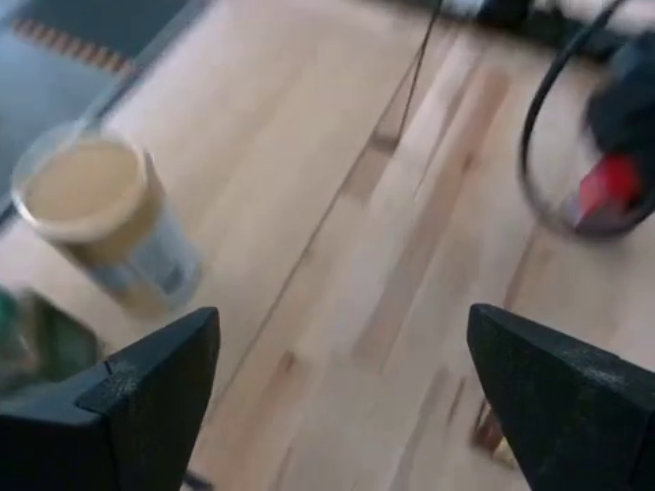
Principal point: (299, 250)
Give the vector from the gripper fingertips to the tan-lidded jar in centimetres, in the camera frame with x right, y down, z forward.
(-10.3, -4.3, 8.4)
